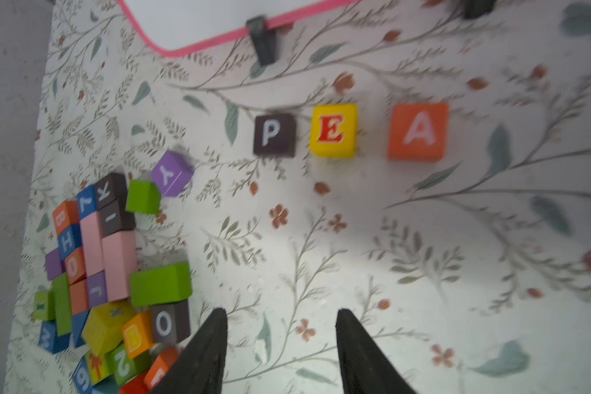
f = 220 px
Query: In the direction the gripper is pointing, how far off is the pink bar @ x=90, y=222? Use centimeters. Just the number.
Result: 14.2
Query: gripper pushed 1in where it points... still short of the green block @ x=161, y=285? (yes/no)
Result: yes
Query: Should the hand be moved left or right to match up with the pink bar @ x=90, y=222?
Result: left
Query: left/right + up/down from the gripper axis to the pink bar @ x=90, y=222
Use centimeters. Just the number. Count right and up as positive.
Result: (-21.0, -4.5)
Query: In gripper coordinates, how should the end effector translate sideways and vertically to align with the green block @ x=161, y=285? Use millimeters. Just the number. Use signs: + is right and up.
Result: (-107, -66)
